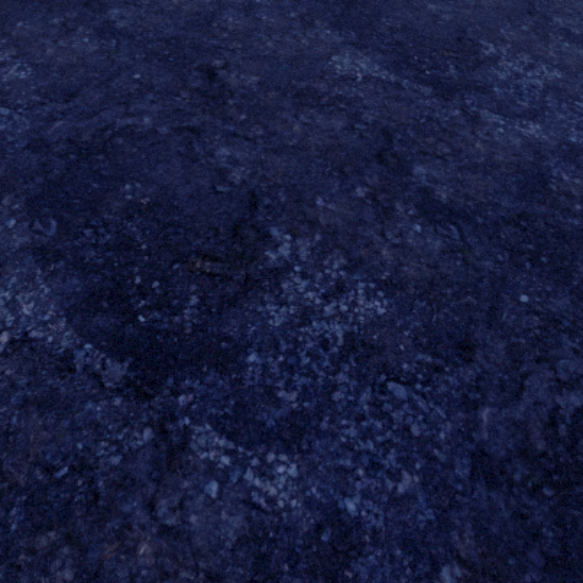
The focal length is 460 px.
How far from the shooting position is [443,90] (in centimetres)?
387

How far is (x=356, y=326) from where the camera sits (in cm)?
254

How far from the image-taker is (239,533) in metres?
1.98

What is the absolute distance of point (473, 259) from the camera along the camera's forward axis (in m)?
2.85

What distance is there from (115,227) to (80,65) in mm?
1866

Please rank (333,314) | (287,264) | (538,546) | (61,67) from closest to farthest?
(538,546)
(333,314)
(287,264)
(61,67)

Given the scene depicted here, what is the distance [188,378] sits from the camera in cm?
231

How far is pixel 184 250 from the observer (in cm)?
273

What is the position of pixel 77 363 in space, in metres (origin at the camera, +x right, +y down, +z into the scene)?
(-1.04, 0.34, 2.31)

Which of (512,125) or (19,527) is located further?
(512,125)

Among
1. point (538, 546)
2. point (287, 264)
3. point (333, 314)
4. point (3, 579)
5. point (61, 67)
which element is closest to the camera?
point (3, 579)

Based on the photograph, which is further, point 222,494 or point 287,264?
point 287,264

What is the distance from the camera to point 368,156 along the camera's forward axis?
3.31m

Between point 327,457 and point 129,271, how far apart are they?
1.45 metres

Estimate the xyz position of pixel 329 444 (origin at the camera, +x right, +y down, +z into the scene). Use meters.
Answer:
(0.17, 0.68, 2.19)

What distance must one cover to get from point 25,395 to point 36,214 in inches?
45.5

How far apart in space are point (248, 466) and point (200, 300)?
90cm

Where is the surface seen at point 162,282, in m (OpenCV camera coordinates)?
(-0.72, -0.06, 2.60)

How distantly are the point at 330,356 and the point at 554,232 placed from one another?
5.95 feet

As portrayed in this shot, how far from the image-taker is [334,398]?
7.58ft

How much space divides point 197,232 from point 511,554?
221 cm

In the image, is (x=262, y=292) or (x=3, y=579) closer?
(x=3, y=579)

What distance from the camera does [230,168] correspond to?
3.14 meters
